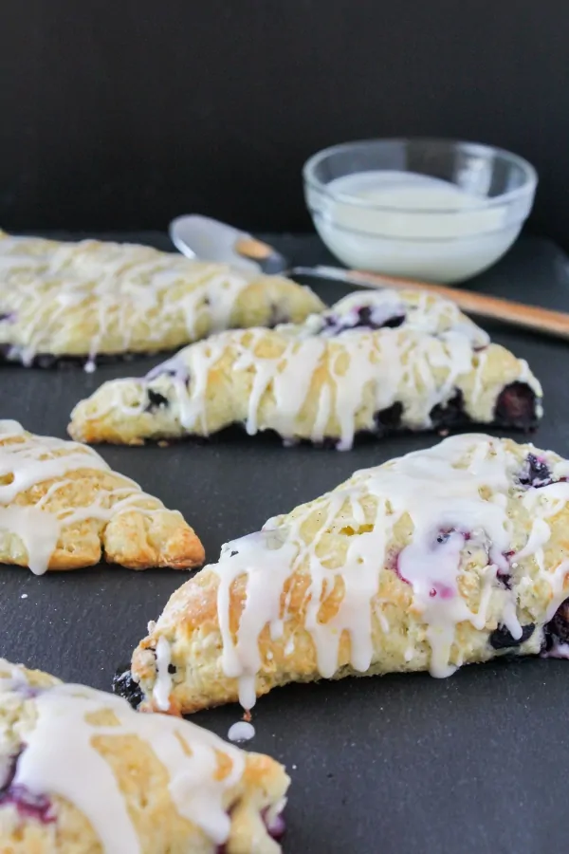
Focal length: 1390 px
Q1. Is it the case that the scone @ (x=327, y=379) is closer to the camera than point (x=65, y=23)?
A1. yep

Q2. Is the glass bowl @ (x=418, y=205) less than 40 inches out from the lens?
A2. yep

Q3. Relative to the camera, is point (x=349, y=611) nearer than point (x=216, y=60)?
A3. yep

